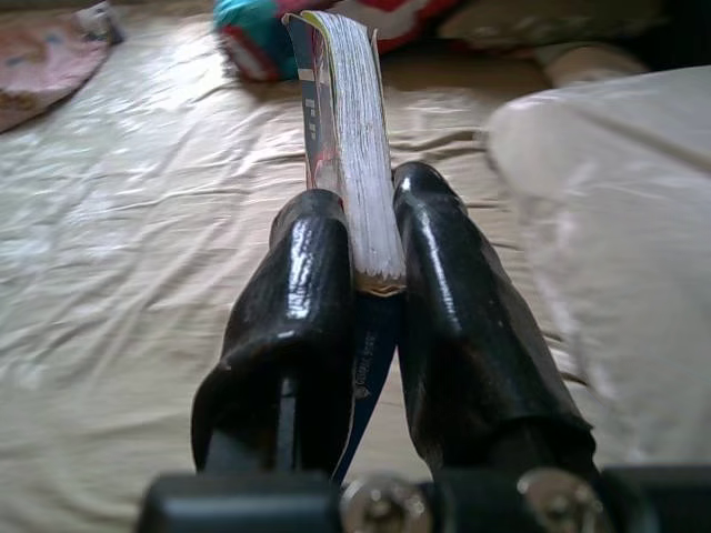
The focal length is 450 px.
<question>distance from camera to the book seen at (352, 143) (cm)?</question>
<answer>9.6 centimetres.</answer>
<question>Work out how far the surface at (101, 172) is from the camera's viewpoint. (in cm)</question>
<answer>77.6 centimetres.</answer>
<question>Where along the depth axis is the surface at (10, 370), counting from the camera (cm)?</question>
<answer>51.2 centimetres.</answer>
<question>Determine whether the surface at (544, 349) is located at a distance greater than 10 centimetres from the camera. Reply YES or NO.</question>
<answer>NO.</answer>
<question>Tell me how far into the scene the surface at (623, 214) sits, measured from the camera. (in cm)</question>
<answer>46.3 centimetres.</answer>
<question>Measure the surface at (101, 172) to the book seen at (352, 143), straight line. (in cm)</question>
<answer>82.2 centimetres.</answer>
